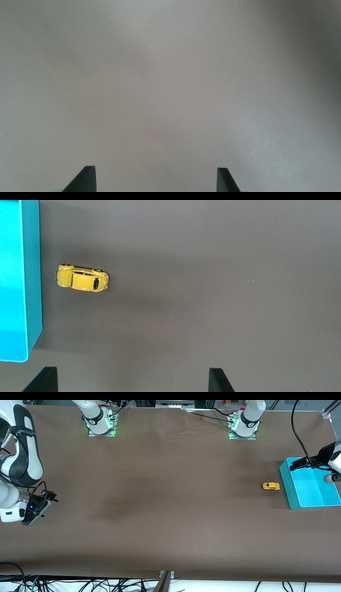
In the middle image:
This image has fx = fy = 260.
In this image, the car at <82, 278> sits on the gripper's left.
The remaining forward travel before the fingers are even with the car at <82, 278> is 36.2 cm.
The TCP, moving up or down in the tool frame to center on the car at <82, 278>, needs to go 2.6 cm up.
